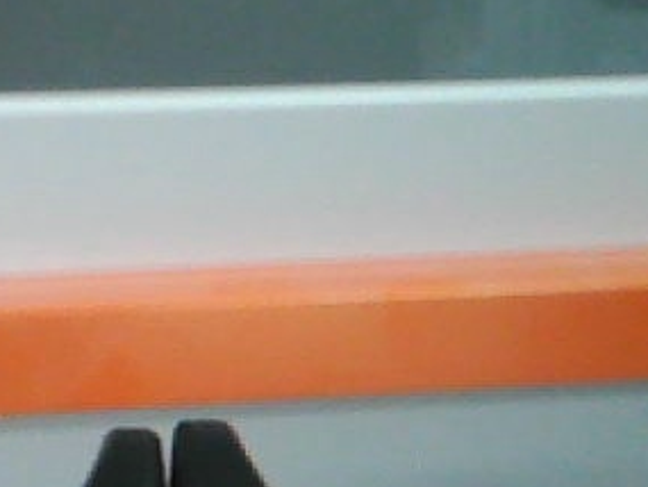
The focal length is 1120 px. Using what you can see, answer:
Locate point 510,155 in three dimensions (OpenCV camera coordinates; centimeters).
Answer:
(4.0, -1.9, 25.2)

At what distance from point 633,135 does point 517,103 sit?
0.03 meters

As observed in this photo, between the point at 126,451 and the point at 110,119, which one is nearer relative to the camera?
the point at 126,451

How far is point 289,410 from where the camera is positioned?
24.2 cm

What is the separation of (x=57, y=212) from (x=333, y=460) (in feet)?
0.27

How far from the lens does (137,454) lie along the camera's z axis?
105 millimetres

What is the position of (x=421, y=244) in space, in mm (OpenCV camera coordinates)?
(21, 0, 253)

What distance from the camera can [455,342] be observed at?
0.23 meters

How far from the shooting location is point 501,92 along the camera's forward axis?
9.79 inches

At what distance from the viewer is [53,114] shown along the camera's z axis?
0.22m

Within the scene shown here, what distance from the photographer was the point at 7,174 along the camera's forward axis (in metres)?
0.22

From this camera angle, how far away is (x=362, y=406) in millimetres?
246

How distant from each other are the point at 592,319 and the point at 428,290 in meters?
0.04

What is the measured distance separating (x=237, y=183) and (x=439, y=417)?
6.9cm

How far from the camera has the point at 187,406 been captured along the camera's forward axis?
0.23m

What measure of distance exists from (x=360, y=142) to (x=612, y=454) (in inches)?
3.73

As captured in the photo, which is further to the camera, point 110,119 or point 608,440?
point 608,440

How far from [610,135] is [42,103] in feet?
0.41

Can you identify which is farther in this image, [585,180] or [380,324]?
[585,180]

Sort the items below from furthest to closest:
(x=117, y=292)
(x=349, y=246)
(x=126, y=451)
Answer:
(x=349, y=246)
(x=117, y=292)
(x=126, y=451)

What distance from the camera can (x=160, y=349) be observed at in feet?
0.72

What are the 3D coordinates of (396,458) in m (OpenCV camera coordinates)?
(0.016, 0.048, 0.256)

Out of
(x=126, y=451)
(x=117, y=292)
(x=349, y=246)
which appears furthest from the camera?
(x=349, y=246)
